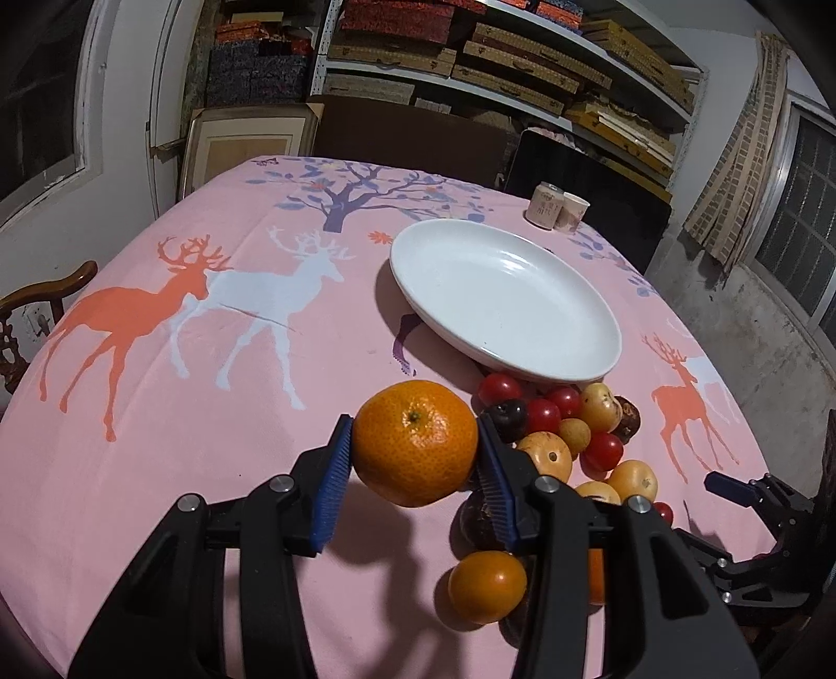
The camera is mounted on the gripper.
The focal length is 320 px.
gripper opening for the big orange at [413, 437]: 1.6 in
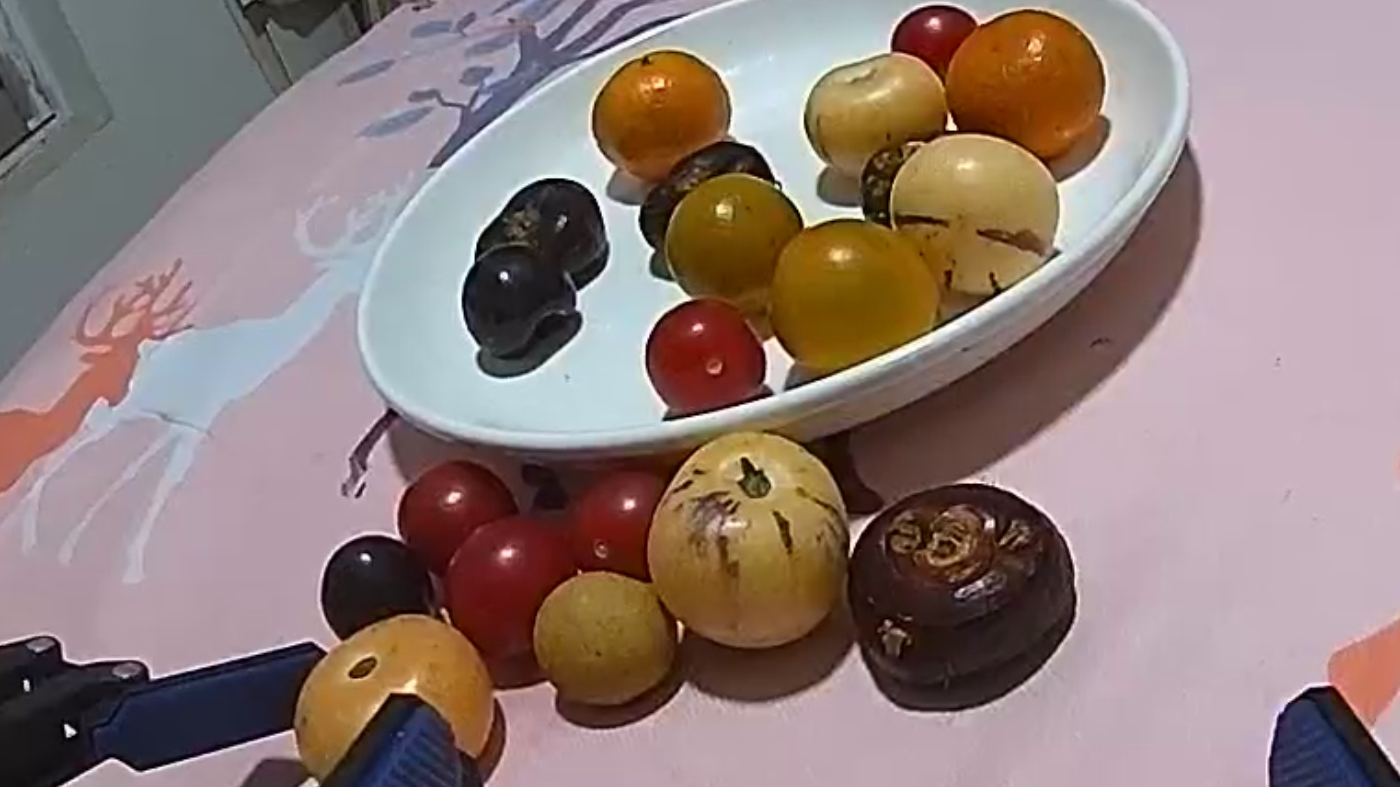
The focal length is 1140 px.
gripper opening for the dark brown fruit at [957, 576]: 1.6 in
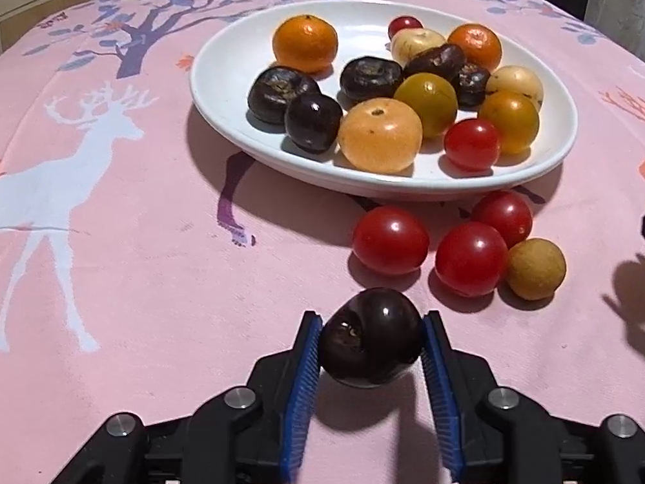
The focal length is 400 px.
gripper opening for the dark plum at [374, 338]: 1.3 in
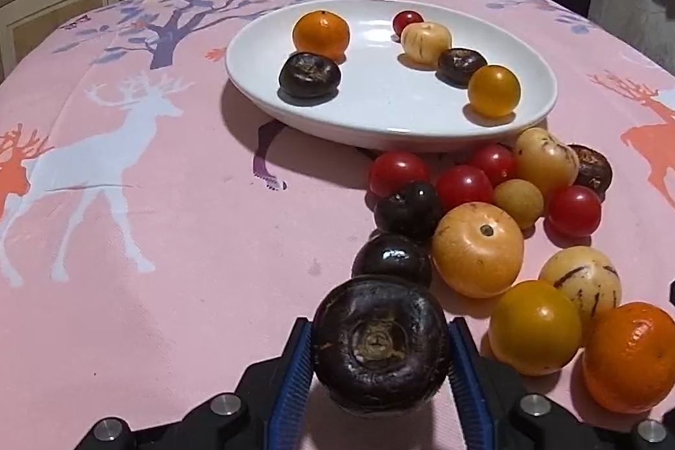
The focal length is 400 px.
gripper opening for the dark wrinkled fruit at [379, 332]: 1.5 in
